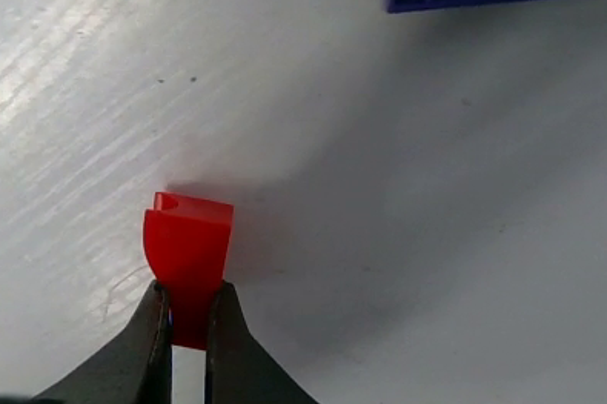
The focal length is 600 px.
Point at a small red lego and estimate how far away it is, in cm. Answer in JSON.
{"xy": [191, 252], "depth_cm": 13.4}
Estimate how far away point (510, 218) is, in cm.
14.1
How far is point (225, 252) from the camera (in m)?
0.134
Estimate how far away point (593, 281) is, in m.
0.145
